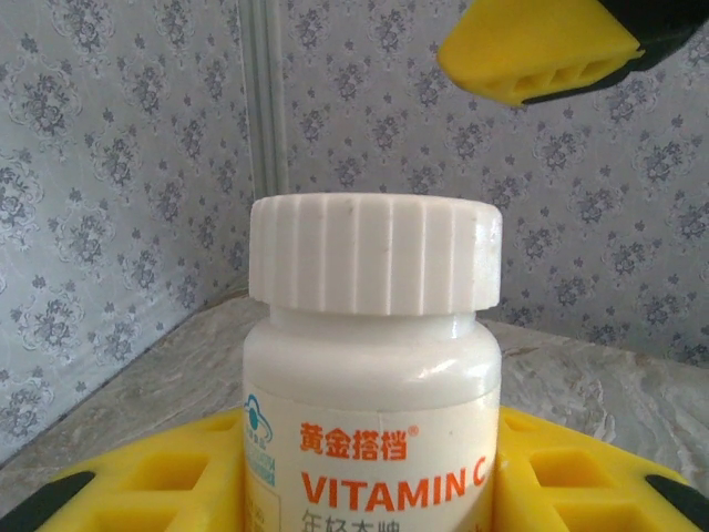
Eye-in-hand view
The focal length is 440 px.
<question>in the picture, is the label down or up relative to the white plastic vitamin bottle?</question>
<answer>down</answer>
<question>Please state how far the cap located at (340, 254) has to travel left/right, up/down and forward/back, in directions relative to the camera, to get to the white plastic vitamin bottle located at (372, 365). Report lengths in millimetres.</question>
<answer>4 millimetres to the right; 14 millimetres down; 1 millimetre forward</answer>
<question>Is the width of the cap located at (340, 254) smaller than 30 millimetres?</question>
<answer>yes</answer>
